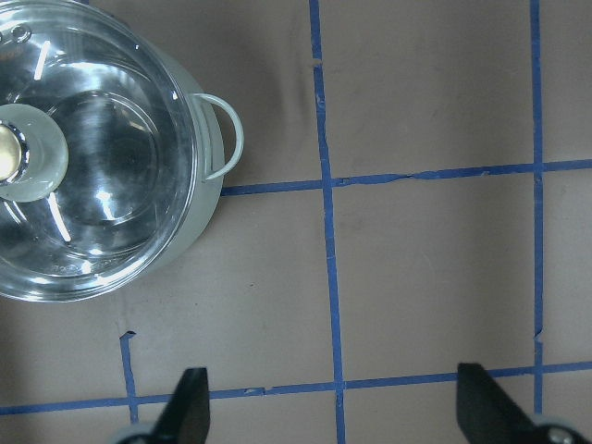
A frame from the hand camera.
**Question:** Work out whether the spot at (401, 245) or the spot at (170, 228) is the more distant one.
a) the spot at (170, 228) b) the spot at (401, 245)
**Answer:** b)

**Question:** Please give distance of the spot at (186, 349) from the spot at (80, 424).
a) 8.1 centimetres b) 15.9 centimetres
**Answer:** b)

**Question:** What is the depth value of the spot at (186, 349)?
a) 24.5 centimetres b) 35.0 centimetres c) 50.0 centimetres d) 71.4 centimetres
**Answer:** c)

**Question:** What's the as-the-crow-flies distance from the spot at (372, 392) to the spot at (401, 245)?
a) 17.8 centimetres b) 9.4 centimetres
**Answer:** a)

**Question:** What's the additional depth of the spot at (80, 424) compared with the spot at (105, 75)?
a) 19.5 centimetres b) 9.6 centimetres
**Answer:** b)

